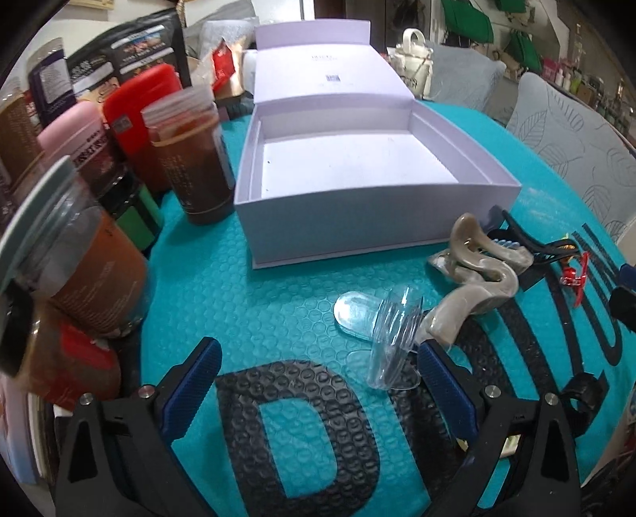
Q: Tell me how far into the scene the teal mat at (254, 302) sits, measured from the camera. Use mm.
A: 158 millimeters
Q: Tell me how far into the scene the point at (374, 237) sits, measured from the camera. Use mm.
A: 166 millimeters
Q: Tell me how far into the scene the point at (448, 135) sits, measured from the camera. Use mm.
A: 222 millimeters
